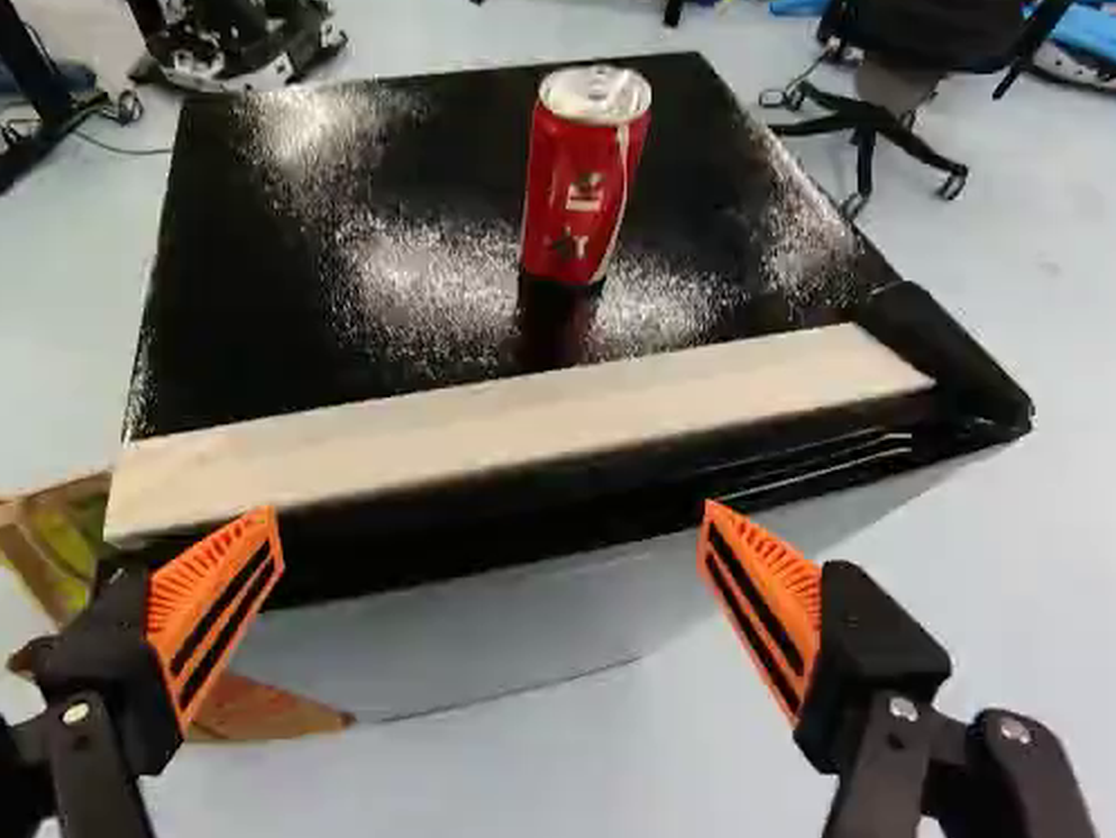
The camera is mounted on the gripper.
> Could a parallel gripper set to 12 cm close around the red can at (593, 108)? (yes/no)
yes
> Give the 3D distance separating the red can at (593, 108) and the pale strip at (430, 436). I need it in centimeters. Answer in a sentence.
The vector from the red can at (593, 108) to the pale strip at (430, 436) has a length of 17.7 cm.
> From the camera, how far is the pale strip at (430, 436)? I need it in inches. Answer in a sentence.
The pale strip at (430, 436) sits 11.1 in from the camera.
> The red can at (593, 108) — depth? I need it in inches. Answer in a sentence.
The z-distance from the camera to the red can at (593, 108) is 9.9 in.
